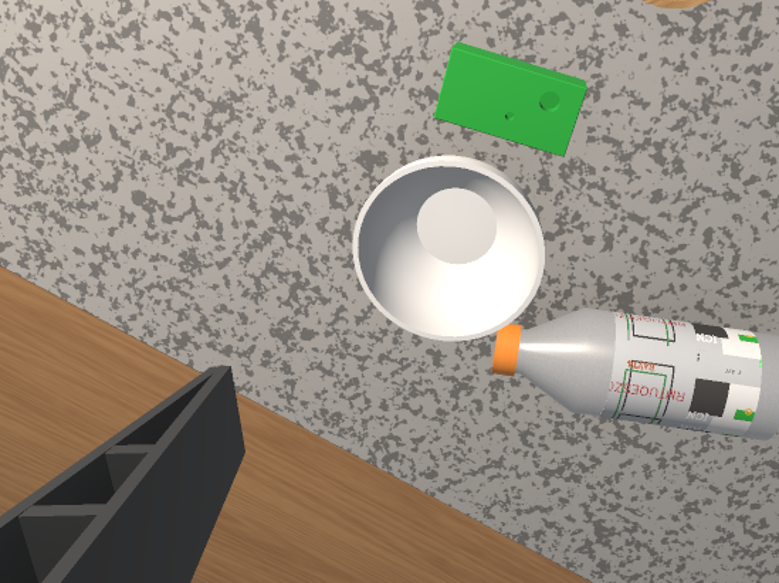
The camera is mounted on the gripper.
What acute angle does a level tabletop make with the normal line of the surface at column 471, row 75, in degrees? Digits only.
90

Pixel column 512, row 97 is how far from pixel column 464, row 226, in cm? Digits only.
9

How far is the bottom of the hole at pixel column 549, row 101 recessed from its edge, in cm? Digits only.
1

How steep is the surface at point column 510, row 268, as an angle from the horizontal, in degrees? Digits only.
50

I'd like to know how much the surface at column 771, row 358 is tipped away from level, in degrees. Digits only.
60

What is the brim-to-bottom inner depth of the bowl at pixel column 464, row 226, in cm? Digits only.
5

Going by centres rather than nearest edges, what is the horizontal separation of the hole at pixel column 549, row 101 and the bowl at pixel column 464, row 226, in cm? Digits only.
9

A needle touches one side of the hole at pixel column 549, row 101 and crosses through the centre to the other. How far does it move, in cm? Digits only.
1

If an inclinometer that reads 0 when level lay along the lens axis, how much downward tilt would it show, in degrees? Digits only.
64

